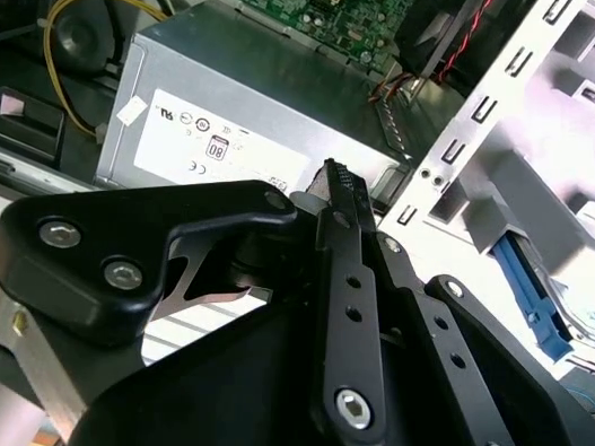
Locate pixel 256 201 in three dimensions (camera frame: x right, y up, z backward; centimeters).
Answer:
(-1.0, 0.5, -10.9)

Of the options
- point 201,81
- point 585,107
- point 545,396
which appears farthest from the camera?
point 585,107

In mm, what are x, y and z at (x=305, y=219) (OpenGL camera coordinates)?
(2, 1, -120)

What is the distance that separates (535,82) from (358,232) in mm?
297

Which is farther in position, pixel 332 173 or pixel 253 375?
pixel 332 173

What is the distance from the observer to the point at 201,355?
0.233 feet

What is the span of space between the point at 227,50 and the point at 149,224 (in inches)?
6.73

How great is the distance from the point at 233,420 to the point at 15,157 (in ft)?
0.681

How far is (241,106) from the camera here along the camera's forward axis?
20.5 centimetres

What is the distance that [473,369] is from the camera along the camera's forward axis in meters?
0.081

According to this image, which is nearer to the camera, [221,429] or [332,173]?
[221,429]

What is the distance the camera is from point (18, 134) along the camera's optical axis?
218 millimetres

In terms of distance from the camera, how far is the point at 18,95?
21.1 cm

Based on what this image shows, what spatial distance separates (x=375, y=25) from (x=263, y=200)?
0.249 metres

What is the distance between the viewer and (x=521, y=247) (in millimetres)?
352

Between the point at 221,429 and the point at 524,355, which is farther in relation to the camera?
the point at 524,355

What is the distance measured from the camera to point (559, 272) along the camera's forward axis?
0.261m

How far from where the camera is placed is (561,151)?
0.364 m

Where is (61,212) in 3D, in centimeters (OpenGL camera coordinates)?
(-4.2, 0.2, -8.0)

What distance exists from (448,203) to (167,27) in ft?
0.829

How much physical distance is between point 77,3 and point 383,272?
0.329 m

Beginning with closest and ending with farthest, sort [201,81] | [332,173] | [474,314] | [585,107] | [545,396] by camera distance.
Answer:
[545,396]
[474,314]
[332,173]
[201,81]
[585,107]

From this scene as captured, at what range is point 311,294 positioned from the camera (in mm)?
92
